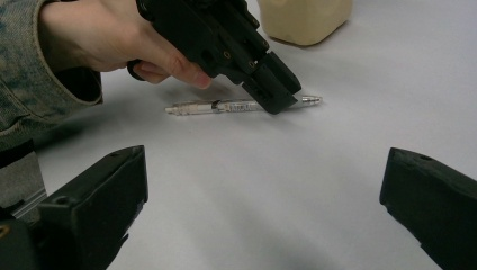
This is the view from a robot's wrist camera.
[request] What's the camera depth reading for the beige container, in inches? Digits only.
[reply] 9.5
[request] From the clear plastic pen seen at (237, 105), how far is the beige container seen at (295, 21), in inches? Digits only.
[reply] 4.1
